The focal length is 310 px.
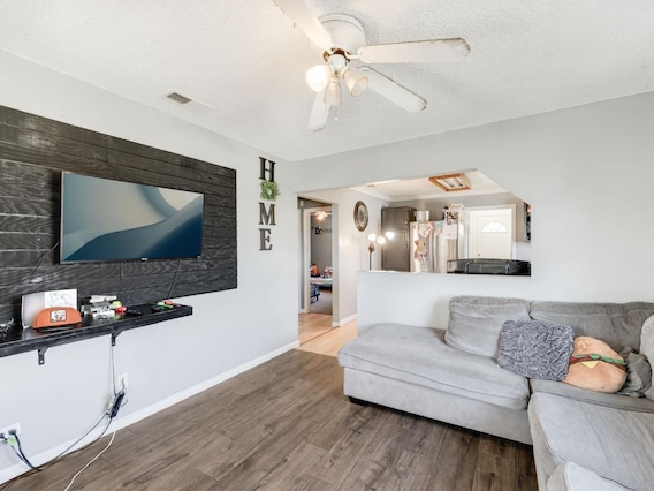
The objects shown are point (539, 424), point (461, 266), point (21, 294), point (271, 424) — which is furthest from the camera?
point (461, 266)

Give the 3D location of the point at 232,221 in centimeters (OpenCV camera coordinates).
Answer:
(-96, -24, 319)

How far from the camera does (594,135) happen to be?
240 centimetres

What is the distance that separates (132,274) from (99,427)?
3.47 feet

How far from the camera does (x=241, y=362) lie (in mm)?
3287

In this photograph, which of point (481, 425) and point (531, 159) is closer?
point (481, 425)

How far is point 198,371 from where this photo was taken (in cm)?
287

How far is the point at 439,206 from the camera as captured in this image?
639 cm

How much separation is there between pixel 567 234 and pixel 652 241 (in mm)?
513

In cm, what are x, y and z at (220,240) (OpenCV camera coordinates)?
(-103, -5, 307)

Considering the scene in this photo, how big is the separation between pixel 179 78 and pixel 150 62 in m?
0.20

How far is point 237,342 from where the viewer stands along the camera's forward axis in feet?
10.7

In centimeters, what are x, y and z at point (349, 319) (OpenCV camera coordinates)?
(39, 126, 529)

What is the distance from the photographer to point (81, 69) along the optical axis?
2013mm

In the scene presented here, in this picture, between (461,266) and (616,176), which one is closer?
(616,176)

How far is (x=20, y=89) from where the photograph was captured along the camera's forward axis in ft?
6.25

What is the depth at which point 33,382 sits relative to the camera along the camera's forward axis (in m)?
1.94

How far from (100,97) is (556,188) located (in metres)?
3.54

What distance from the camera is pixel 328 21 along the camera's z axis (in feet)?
4.79

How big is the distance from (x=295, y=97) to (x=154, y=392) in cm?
255

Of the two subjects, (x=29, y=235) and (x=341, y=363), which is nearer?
(x=29, y=235)

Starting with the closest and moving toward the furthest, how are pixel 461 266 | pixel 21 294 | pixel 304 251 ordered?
pixel 21 294, pixel 461 266, pixel 304 251

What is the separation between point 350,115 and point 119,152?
179 centimetres
